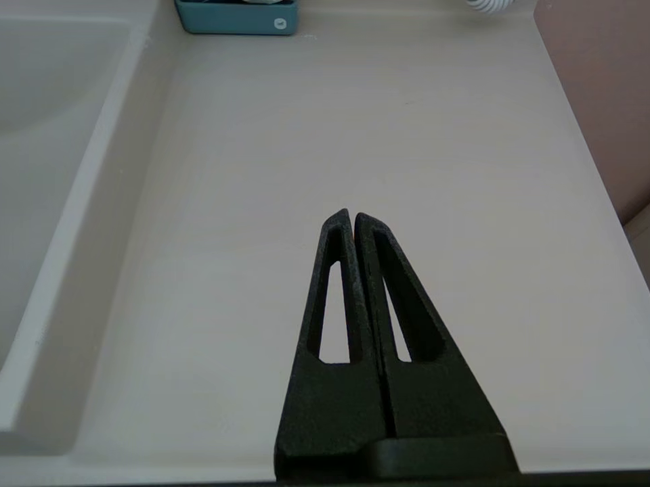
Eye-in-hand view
From the look of it, point x=376, y=173 is 0.368 metres from the camera.
From the counter at x=364, y=135 to point x=5, y=149 it is 0.362 metres.
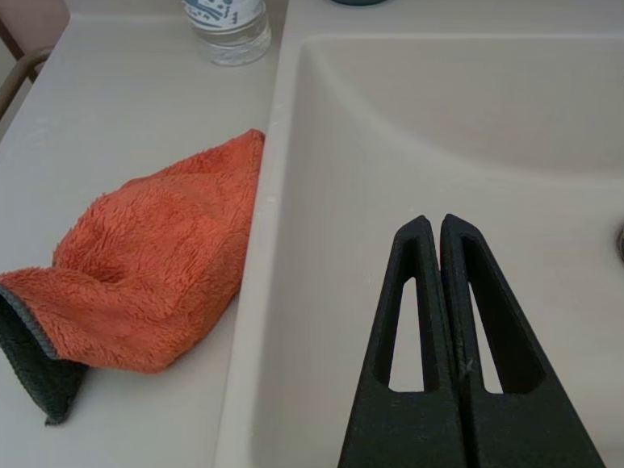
From the look of it, point x=173, y=50 is 0.582 metres from the camera.
From the beige counter at x=98, y=105 to the sink basin at x=517, y=145 it is 0.403 metres.
